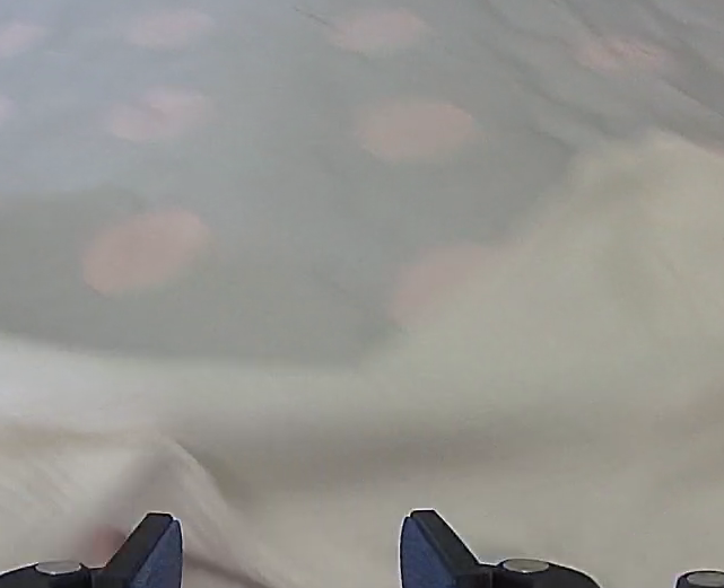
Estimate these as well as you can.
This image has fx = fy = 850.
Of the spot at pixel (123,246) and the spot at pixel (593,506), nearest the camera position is the spot at pixel (593,506).
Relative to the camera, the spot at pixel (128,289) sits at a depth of 446 millimeters.
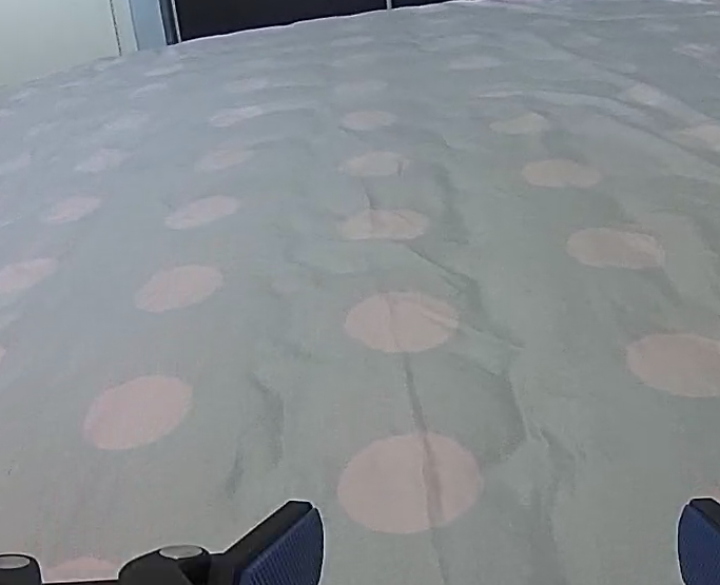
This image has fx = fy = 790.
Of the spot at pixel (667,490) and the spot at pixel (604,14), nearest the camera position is the spot at pixel (667,490).
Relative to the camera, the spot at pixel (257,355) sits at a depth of 506 millimeters.
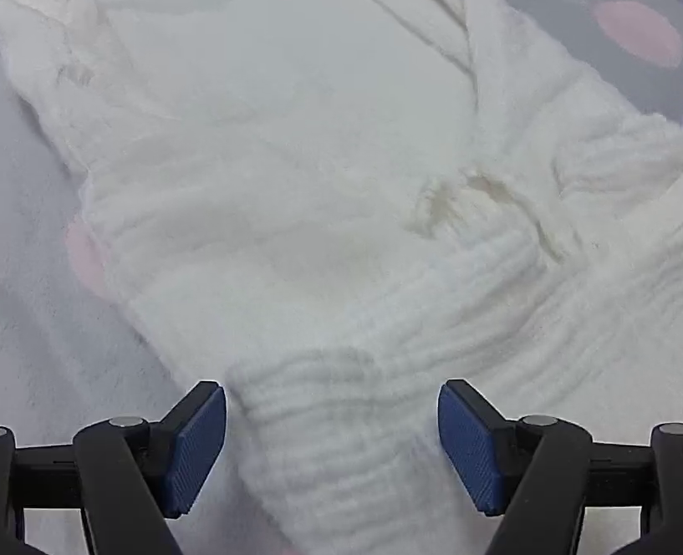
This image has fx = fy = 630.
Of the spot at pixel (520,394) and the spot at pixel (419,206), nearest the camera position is the spot at pixel (520,394).
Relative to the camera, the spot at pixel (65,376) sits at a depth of 201 millimeters.
